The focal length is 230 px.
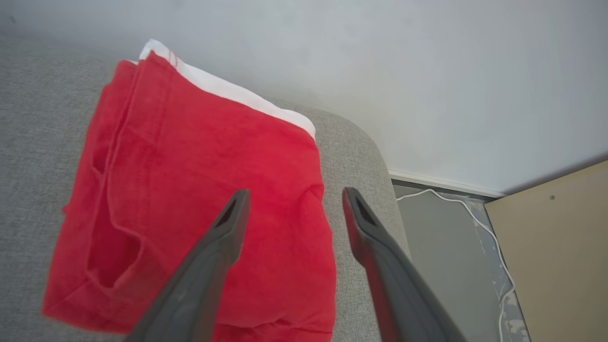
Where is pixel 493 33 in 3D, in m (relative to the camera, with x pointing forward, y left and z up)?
(0.353, -0.302, 0.217)

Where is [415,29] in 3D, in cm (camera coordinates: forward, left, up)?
(34.3, -17.1, 21.3)

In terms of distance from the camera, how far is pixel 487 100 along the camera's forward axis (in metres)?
0.487

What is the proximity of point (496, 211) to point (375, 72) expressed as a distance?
2.939ft

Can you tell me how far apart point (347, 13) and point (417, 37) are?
126 millimetres

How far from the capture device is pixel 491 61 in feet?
1.313

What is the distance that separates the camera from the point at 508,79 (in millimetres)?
436

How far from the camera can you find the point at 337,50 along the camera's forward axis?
1.220 feet

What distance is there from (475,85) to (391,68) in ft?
0.626

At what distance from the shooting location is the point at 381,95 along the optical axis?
471 mm

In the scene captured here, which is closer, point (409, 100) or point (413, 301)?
point (413, 301)

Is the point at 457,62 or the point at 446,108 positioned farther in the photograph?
the point at 446,108

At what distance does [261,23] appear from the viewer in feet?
1.056

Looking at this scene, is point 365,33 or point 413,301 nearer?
point 413,301

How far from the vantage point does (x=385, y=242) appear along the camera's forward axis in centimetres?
7.6

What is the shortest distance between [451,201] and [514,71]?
602 millimetres

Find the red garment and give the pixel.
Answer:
[199, 190]

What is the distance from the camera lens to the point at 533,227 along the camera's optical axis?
2.604 feet
